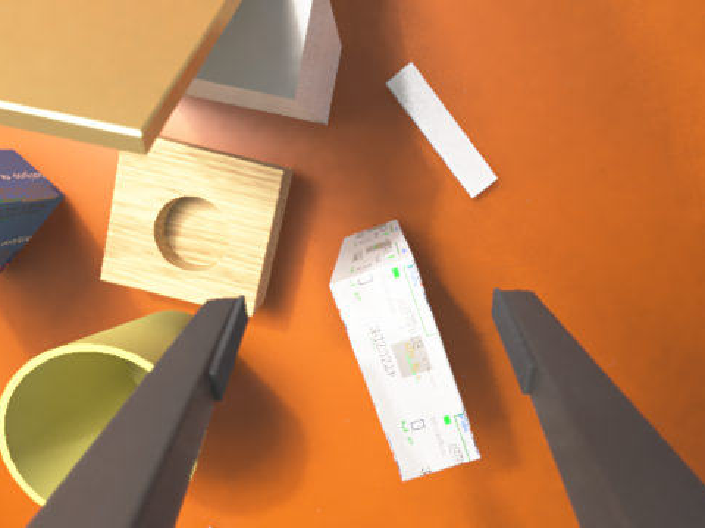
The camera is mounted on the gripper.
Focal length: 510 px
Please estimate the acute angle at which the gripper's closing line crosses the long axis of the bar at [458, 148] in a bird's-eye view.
Around 53°
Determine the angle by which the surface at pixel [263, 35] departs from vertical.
Around 90°
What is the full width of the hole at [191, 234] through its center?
Around 37 millimeters
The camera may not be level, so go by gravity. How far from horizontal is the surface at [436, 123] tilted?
Around 0°
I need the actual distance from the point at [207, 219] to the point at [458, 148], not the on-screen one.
Around 134 millimeters
